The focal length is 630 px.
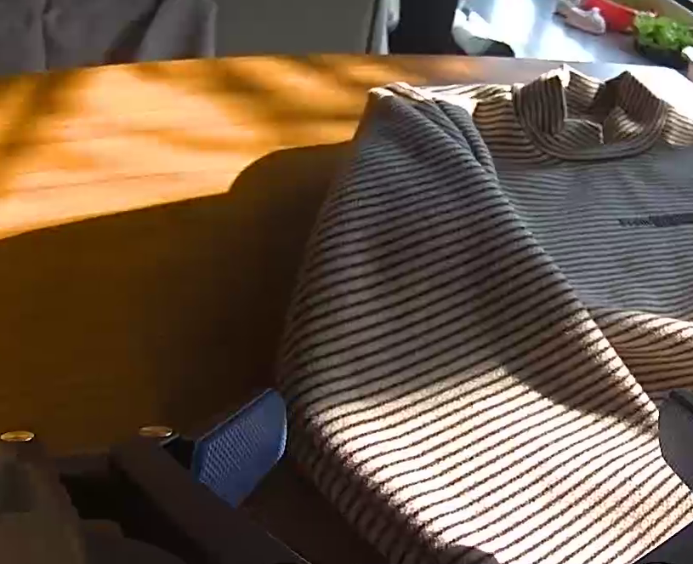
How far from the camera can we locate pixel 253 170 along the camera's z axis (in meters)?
0.29

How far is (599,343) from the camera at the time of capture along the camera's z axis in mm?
177

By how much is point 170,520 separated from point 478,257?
0.444 ft

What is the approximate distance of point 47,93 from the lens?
331 mm

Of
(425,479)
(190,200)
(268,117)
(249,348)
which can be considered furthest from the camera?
(268,117)

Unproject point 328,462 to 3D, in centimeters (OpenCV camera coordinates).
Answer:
(-0.6, 4.5, 15.7)

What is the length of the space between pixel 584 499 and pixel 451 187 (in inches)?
4.11

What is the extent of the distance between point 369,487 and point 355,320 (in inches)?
1.90

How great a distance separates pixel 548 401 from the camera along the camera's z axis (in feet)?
0.56

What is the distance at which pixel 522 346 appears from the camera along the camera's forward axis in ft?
0.58

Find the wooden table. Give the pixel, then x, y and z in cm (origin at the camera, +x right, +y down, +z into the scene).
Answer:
(43, 208), at (-13.5, -2.9, 25.7)

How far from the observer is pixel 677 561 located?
6.0cm

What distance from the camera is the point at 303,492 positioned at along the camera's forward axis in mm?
172

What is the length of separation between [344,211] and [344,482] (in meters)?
0.09

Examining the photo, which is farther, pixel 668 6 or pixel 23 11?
pixel 668 6

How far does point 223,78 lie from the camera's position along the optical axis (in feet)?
1.19

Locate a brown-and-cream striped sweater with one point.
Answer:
(587, 293)

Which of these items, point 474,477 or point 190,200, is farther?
point 190,200

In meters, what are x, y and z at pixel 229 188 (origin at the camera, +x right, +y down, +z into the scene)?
(-0.054, -0.041, 0.284)
